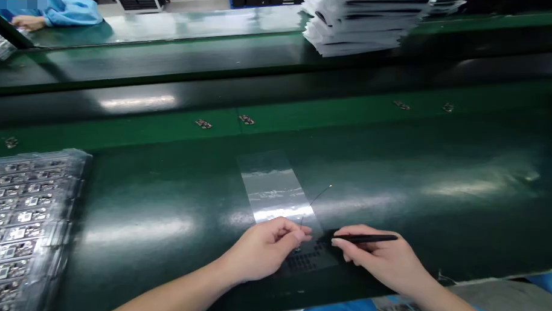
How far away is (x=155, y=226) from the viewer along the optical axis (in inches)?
12.53

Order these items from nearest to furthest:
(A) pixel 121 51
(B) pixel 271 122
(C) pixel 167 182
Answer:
(C) pixel 167 182, (B) pixel 271 122, (A) pixel 121 51

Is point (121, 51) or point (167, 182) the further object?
point (121, 51)

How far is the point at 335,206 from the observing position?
0.384 m

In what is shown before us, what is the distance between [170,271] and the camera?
0.290 meters

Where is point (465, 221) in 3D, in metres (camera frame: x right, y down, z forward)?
(0.332, 0.155, 0.415)

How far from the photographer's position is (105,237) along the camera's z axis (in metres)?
0.298

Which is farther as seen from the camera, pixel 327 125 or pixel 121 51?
pixel 121 51

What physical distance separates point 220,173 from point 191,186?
6.7cm

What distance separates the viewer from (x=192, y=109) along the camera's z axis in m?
0.488

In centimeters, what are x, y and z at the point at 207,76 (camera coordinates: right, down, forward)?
(-22.8, -34.8, 59.2)

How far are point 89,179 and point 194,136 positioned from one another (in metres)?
0.240

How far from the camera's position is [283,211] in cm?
36.2

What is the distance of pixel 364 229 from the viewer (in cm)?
31.2

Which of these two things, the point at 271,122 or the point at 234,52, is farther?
the point at 234,52

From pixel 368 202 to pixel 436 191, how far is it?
0.144 metres

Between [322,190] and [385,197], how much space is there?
115mm

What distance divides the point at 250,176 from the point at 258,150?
0.265 feet

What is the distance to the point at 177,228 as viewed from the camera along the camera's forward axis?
322 millimetres

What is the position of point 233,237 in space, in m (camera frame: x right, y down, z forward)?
(-0.072, 0.180, 0.327)

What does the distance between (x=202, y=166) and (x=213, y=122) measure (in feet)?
0.545

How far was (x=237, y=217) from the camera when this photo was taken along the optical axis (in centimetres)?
34.4

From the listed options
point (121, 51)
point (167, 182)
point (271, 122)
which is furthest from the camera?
point (121, 51)
